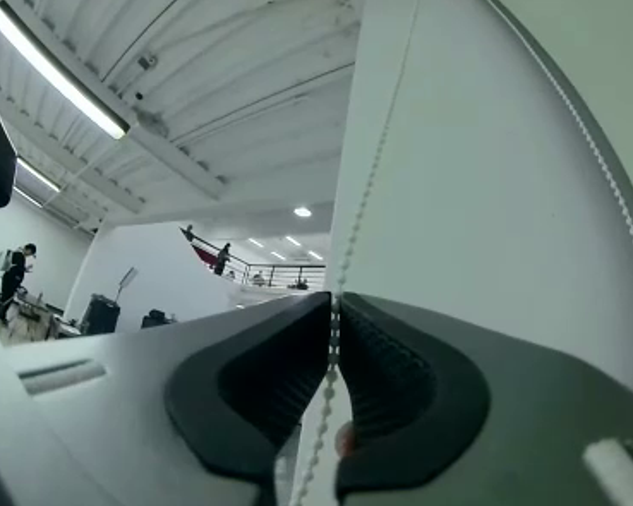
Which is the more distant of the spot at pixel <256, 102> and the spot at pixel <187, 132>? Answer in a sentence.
That's the spot at pixel <187, 132>.
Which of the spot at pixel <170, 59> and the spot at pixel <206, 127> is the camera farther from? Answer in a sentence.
The spot at pixel <206, 127> sits farther back.
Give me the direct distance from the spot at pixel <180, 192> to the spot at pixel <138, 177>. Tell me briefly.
Close to 58 centimetres.
